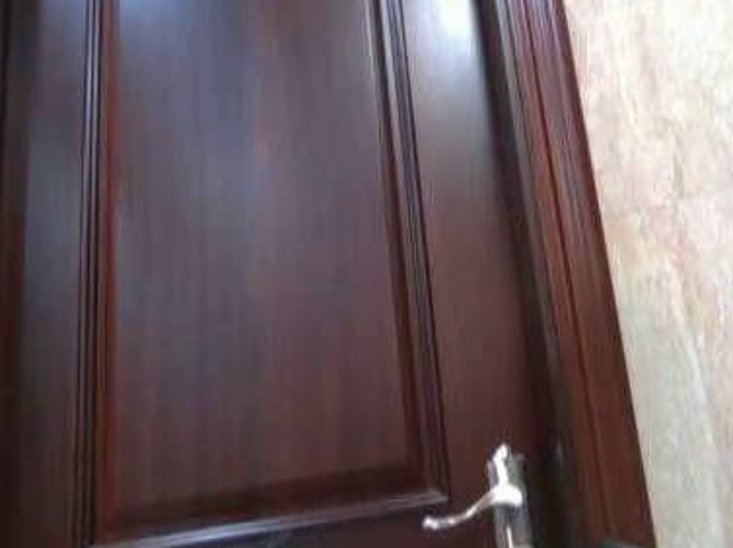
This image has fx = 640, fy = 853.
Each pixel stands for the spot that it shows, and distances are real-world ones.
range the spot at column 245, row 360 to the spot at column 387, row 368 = 176 mm.
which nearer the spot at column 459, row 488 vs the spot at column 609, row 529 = The spot at column 609, row 529.
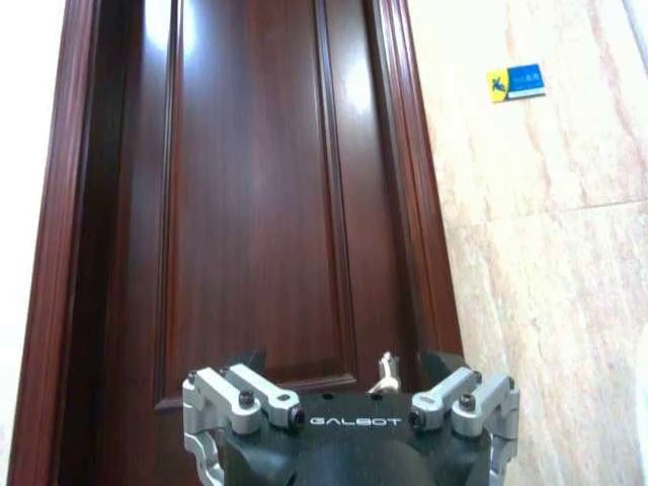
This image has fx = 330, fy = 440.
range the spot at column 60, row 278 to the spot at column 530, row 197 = 957 mm.
